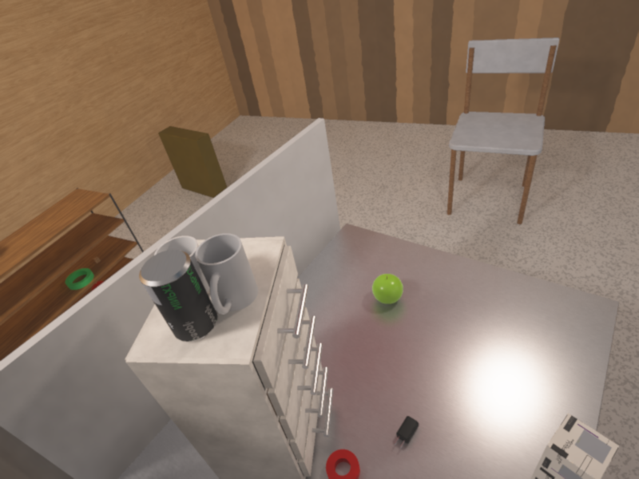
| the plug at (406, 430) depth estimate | 32.6 inches |
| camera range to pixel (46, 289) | 69.1 inches |
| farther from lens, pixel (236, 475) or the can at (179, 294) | Pixel (236, 475) |
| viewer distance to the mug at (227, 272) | 21.8 inches |
